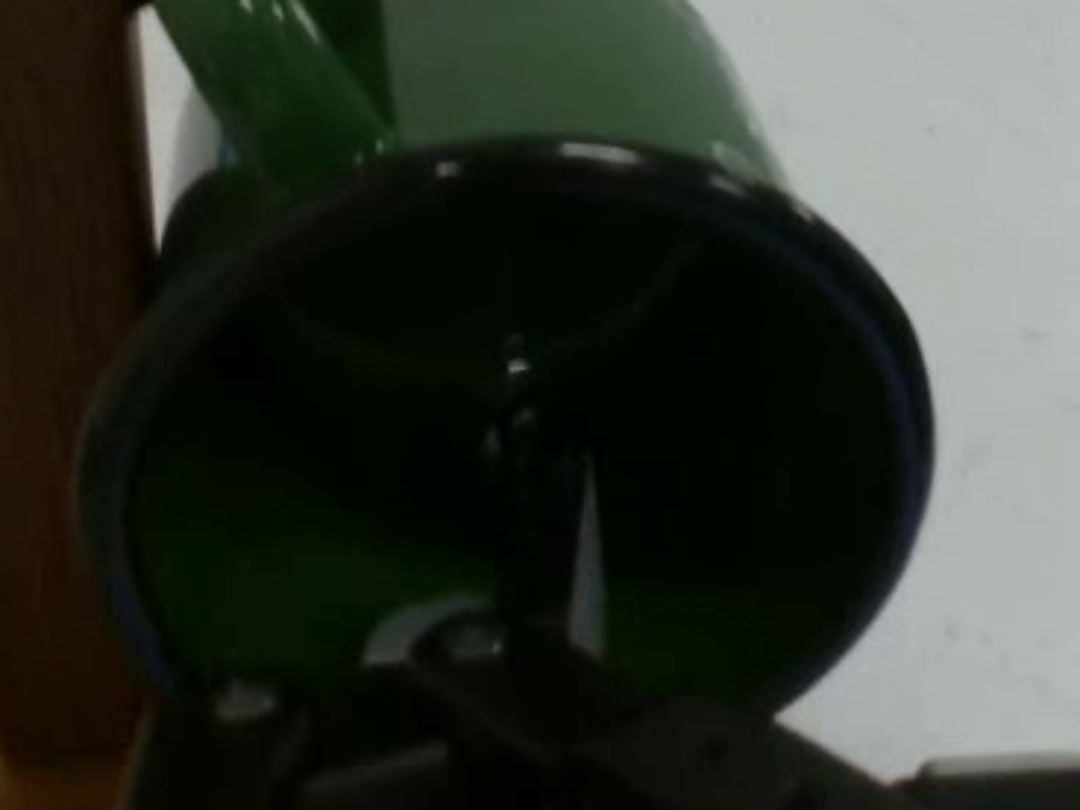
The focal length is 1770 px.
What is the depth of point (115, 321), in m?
0.198
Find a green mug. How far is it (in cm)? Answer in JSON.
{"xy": [494, 192], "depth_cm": 16.8}
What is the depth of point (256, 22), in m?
0.170
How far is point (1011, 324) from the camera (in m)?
0.383
